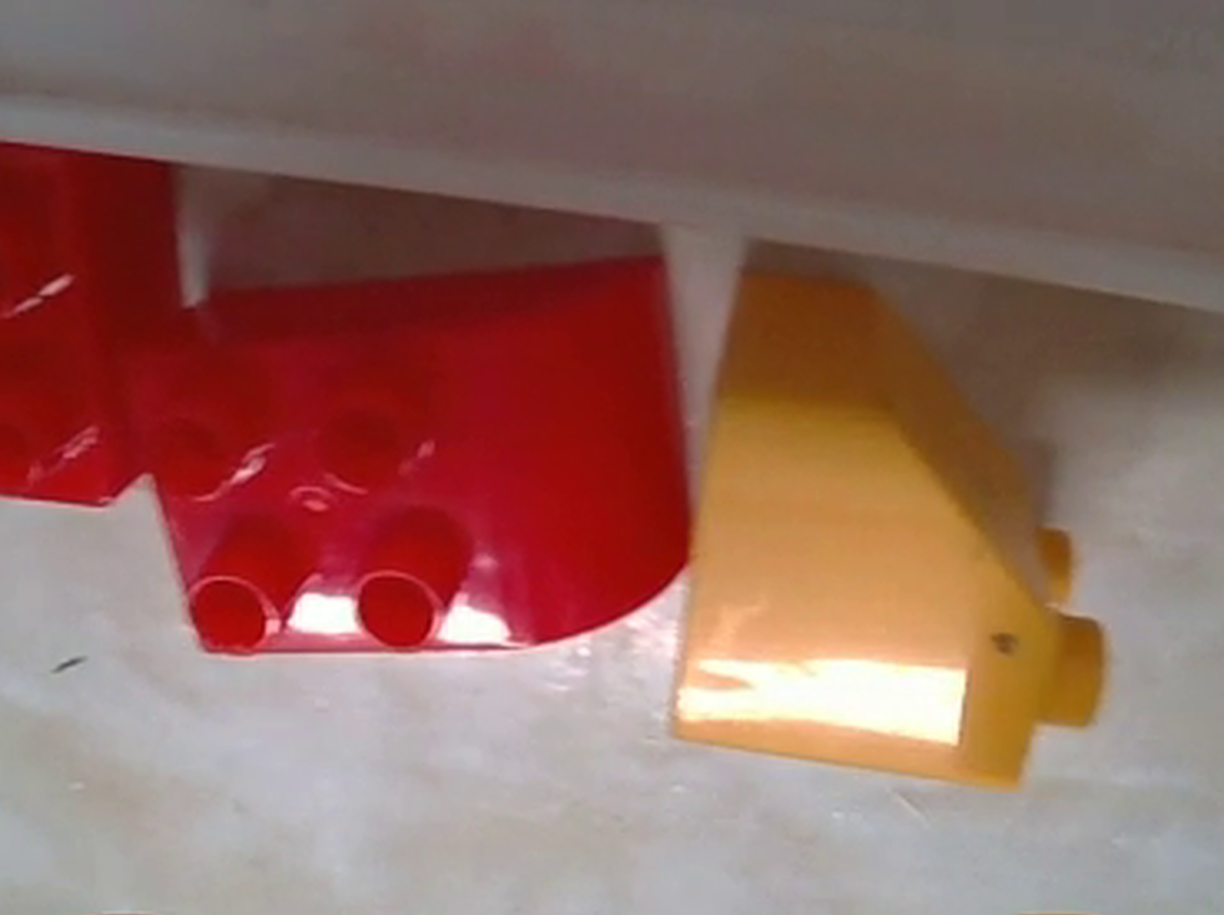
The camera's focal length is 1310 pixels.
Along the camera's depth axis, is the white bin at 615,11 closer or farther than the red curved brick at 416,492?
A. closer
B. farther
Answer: A.
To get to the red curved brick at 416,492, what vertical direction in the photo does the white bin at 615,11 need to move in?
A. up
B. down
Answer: B.
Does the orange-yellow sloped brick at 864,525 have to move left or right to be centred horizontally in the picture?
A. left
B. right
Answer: A.
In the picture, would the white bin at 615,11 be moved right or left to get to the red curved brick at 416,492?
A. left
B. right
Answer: A.
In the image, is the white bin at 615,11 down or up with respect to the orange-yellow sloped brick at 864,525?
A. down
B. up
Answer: B.
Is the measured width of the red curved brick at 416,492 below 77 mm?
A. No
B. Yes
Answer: B.
